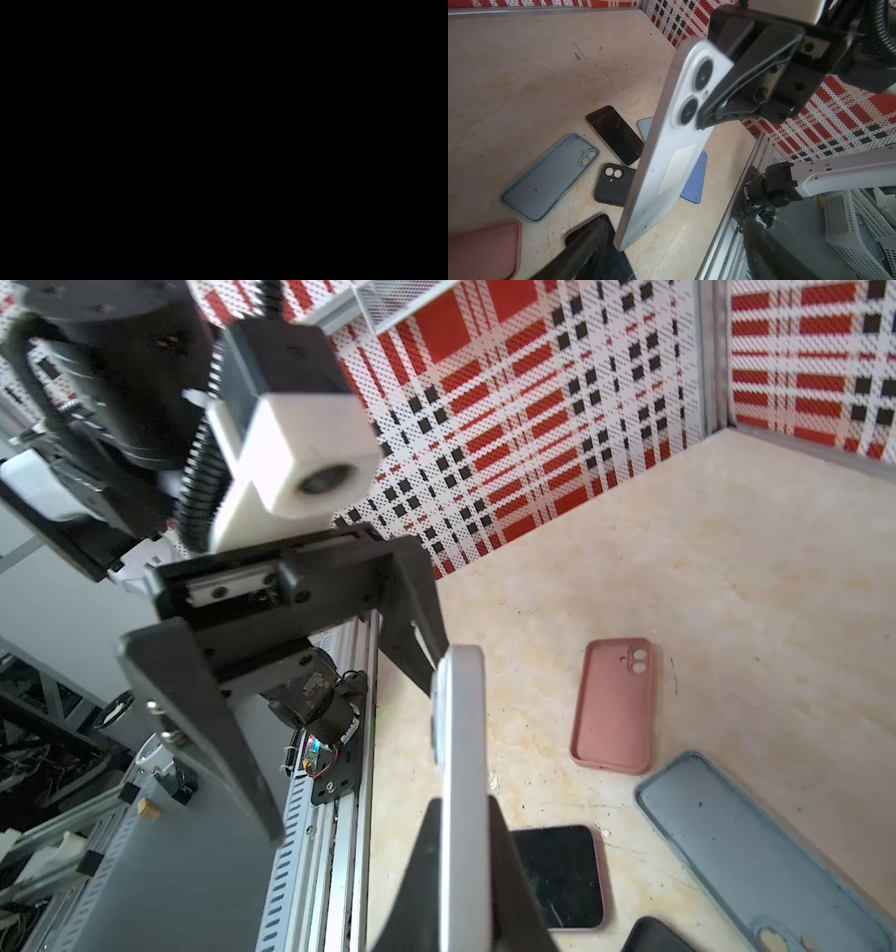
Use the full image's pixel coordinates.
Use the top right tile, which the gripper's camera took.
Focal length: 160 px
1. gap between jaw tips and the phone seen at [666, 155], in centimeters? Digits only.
4.2
